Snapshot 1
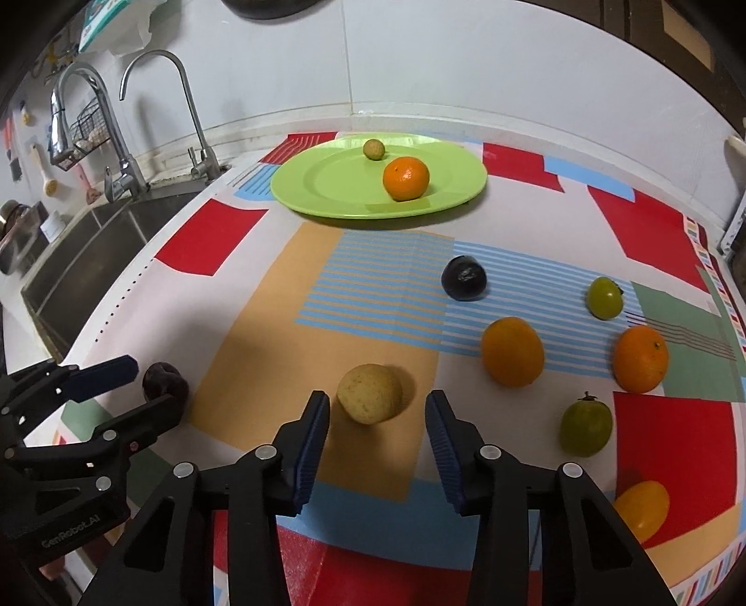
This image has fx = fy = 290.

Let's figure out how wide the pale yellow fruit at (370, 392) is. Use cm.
around 2.8 cm
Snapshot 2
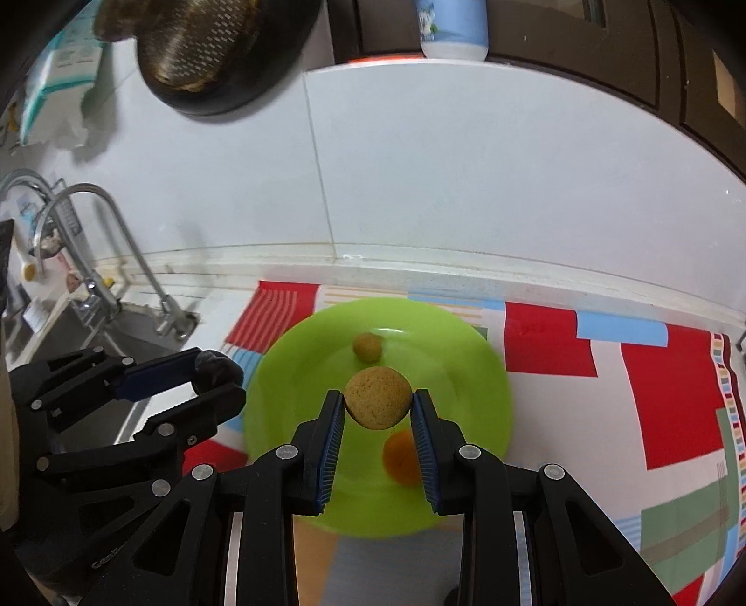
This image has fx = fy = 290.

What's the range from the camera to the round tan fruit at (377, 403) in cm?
around 10.8 cm
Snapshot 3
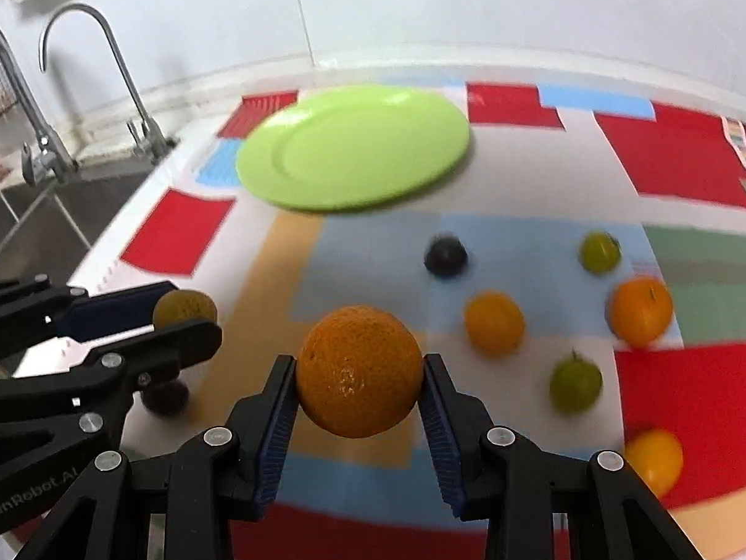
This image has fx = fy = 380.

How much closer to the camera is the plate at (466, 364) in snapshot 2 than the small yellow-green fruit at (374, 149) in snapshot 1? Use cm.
4.9 cm
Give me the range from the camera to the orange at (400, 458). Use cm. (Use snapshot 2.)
around 16.5 cm
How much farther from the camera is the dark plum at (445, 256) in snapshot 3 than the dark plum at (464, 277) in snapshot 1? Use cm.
6.4 cm
